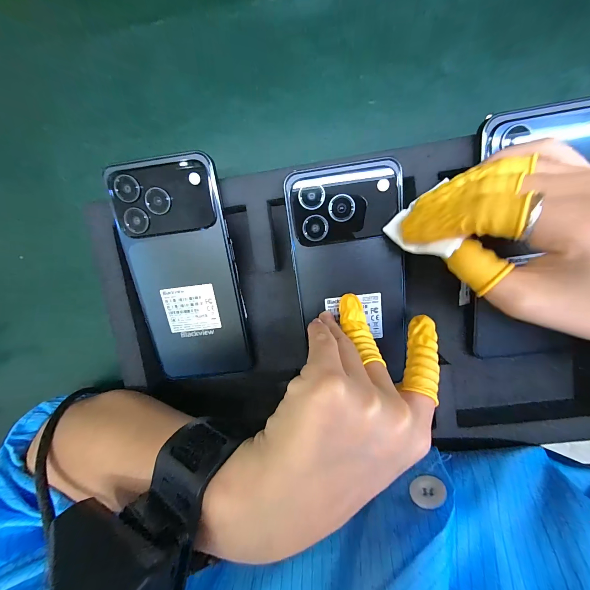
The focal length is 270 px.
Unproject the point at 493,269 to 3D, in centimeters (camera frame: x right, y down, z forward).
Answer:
(9.8, -1.3, 13.2)

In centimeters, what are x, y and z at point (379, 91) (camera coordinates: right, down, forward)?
(6.3, -15.1, 19.8)

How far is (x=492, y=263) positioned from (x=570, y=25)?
20.5 centimetres

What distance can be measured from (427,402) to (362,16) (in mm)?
262

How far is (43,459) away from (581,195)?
0.991 ft

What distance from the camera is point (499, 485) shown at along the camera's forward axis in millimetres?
156

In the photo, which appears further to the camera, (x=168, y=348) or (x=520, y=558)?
(x=168, y=348)

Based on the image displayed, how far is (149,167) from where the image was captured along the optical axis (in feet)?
0.561

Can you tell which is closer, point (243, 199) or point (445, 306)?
point (243, 199)

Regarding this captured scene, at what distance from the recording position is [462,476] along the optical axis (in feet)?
0.519

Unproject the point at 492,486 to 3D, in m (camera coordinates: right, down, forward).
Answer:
(0.114, 0.111, 0.154)

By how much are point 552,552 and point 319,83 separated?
0.311 meters

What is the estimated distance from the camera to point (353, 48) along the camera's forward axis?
0.641 feet

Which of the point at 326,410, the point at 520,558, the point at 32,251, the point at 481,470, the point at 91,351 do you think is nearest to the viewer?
the point at 326,410

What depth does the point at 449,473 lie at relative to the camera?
0.519ft

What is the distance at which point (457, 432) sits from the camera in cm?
19.6

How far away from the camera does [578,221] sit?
0.102 m

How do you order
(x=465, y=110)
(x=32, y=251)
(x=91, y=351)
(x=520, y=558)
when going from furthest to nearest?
(x=91, y=351)
(x=32, y=251)
(x=465, y=110)
(x=520, y=558)

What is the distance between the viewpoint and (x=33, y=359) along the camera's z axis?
304 mm

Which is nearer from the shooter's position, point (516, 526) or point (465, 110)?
point (516, 526)

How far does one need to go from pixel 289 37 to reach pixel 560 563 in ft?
1.141

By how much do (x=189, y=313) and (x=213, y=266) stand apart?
4.3 cm

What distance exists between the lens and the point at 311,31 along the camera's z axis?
0.640 ft
